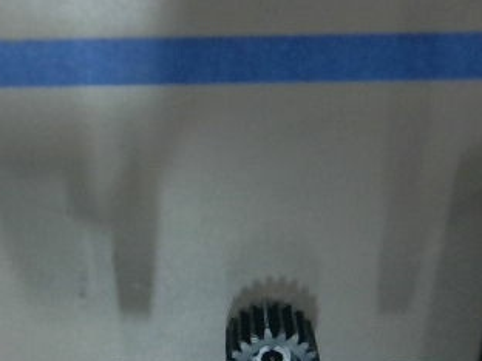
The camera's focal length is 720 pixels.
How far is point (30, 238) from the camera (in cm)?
16.1
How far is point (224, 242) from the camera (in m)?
0.162
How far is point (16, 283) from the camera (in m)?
0.166
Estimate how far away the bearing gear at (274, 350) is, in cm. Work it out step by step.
Physical span ≈ 2.1 cm
Endpoints: (227, 350), (317, 350)
Apparent span = 317 - 227 = 90 px
Distance from the camera = focal length * physical span / apparent span = 720 * 2.1 / 90 = 16.8 cm
